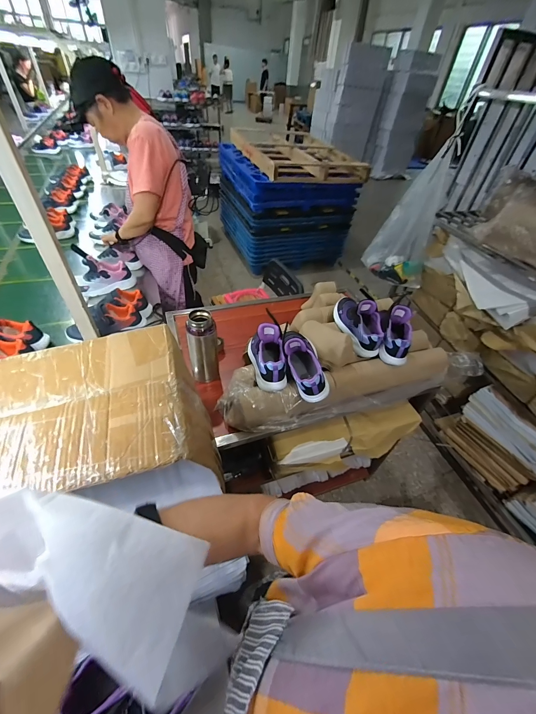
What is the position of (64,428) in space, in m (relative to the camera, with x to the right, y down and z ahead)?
(-0.311, 0.110, 0.447)

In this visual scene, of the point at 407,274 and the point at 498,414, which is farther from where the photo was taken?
the point at 407,274

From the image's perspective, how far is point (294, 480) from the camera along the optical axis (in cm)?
127.3

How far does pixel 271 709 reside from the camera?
0.683 feet

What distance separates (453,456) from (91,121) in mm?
2147

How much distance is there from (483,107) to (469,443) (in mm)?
1463

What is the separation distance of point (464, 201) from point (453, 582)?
6.103 ft

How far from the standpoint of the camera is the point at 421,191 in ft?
4.401

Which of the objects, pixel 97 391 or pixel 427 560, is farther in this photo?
pixel 97 391

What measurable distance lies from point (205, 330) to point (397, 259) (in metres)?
1.214

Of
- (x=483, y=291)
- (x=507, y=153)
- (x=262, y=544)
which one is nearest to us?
(x=262, y=544)

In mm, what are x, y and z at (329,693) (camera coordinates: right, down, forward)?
(39, 216, 186)

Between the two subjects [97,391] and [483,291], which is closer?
[97,391]

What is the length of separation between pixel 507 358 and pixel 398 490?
780 mm

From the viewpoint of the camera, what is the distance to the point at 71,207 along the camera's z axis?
1812mm

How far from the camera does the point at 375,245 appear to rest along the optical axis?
5.327ft

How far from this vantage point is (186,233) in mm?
1259

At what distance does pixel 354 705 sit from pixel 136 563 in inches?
6.19

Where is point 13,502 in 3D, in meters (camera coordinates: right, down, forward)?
(-0.186, 0.106, 0.213)

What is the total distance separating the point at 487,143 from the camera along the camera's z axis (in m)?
1.310

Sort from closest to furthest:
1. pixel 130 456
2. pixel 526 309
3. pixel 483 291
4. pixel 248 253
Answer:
pixel 130 456
pixel 526 309
pixel 483 291
pixel 248 253

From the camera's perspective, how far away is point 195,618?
0.508 metres

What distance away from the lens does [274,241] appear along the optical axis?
259.3cm
